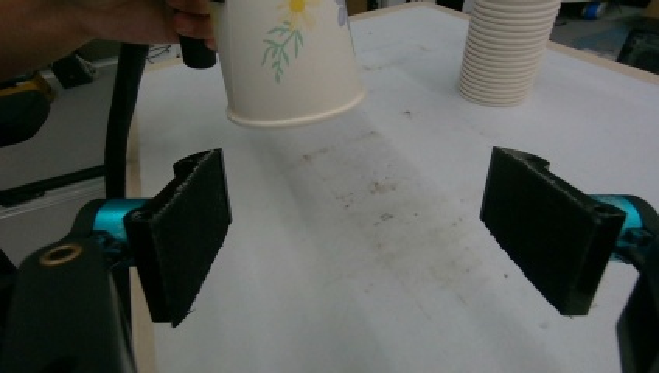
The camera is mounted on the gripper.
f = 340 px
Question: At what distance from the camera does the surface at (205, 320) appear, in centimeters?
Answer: 19.6

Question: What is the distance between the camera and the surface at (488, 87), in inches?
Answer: 13.1

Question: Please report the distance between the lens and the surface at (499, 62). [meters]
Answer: 0.314

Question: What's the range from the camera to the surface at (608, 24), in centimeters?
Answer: 225.9

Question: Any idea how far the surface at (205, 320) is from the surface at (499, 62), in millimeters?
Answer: 324

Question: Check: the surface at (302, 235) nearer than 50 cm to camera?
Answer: yes

